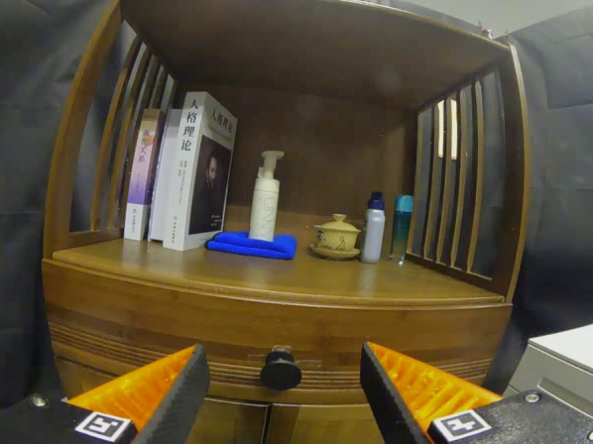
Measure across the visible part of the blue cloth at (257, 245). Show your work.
Actual size ≈ 13.2 cm
Edge pixels: (207, 243), (295, 247)
Apparent size = √((295 − 207)² + (247 − 243)²) = 88 px
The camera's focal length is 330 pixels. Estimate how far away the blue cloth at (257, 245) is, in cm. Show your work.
Depth = focal length × actual size / apparent size = 330 × 13.2 / 88 = 49.5 cm
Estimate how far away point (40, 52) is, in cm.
72.0
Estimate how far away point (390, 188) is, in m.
0.653
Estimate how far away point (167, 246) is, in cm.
43.5
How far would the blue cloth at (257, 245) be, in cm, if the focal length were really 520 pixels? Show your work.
Depth = focal length × actual size / apparent size = 520 × 13.2 / 88 = 78.0 cm
